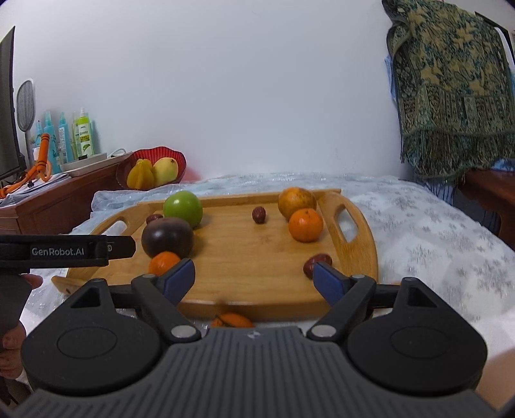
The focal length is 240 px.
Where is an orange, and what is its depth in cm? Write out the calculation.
Location: (306, 224)
Opposite edges: (288, 225), (323, 225)
Size in pixels = 323 - 288 = 35 px
Physical size: about 4.2 cm
Distance = focal length * physical size / size in pixels = 240 * 4.2 / 35 = 28.8 cm
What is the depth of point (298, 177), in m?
0.608
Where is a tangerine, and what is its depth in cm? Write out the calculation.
Location: (294, 199)
Opposite edges: (278, 208), (313, 193)
Size in pixels = sqrt((313 - 278)^2 + (208 - 193)^2) = 38 px
Physical size: about 5.1 cm
Distance = focal length * physical size / size in pixels = 240 * 5.1 / 38 = 32.2 cm
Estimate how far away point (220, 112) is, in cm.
73.5
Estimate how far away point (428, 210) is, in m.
0.342
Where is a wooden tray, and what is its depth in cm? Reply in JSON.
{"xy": [249, 264], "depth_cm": 25.8}
